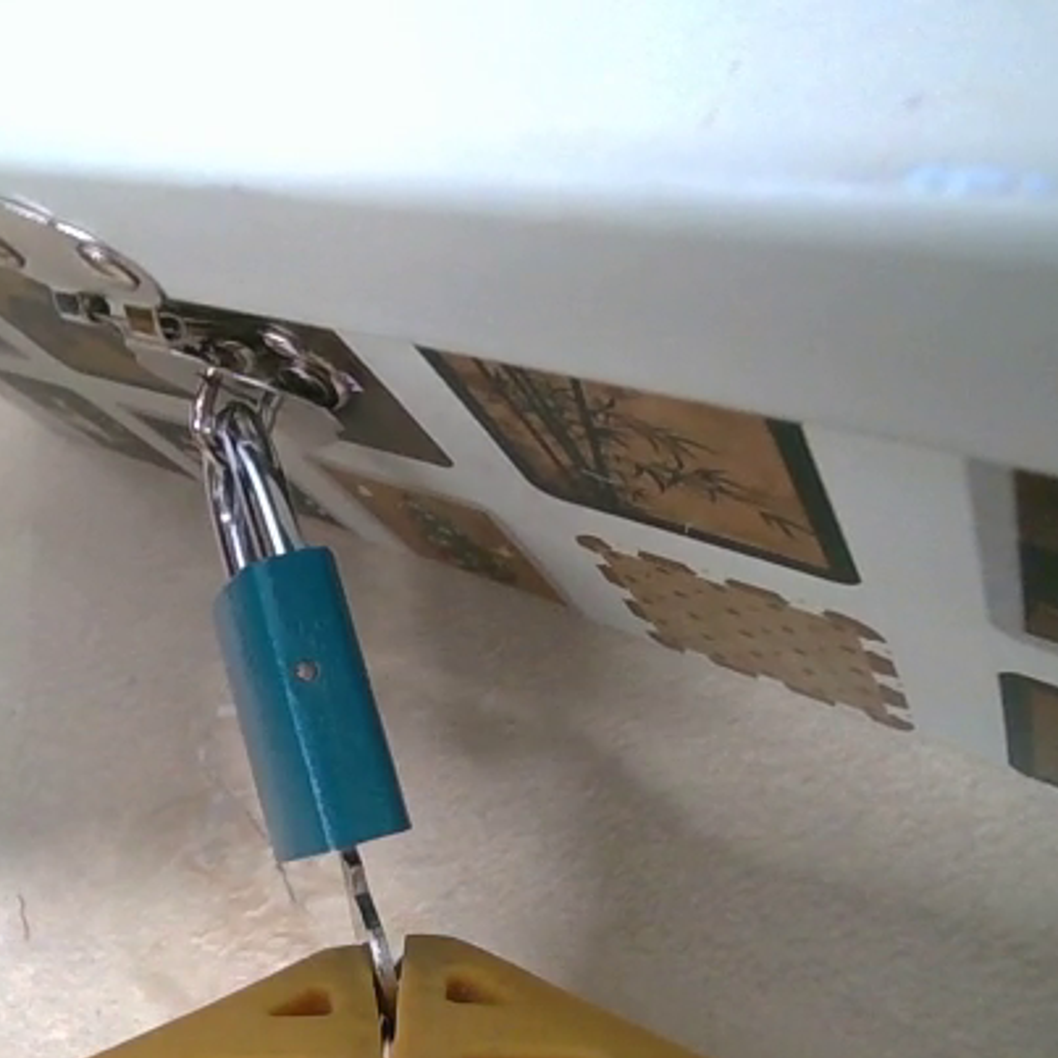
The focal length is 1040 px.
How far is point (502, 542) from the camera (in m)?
0.111
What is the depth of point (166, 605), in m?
0.165
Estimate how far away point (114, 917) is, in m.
0.146
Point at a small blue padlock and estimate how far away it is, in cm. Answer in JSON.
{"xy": [316, 736], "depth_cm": 8.1}
